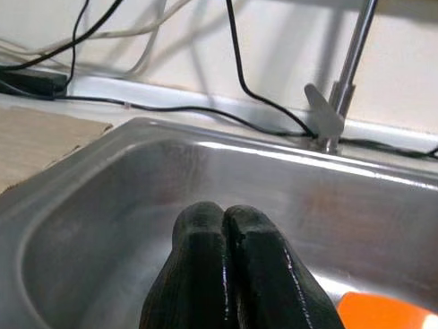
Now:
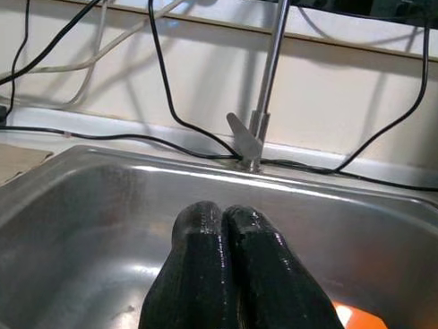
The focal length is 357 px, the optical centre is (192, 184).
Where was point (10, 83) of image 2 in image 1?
[70, 50]
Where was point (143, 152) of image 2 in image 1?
[207, 127]
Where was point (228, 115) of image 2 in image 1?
[307, 86]
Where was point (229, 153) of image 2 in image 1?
[302, 130]
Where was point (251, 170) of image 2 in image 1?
[327, 151]
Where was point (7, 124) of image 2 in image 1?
[67, 93]
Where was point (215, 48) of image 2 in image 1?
[294, 8]
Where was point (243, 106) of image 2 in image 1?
[324, 76]
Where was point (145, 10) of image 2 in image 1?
out of view
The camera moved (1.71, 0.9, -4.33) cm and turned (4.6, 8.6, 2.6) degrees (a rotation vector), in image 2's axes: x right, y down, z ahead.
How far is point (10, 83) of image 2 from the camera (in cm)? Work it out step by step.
In image 1: (70, 50)
Lens distortion: small
Corrected for the turn = (70, 50) rotated by (-4.6, -8.6, -2.6) degrees = (5, 81)
Shift in x = 5 - 10 = -5 px, too small to triangulate
Depth by eye ≈ 57.6 cm
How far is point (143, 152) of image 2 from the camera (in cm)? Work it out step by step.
In image 1: (207, 127)
Lens distortion: small
Corrected for the turn = (207, 127) rotated by (-4.6, -8.6, -2.6) degrees = (151, 156)
Shift in x = 151 - 143 = 8 px, too small to triangulate
Depth by eye ≈ 57.3 cm
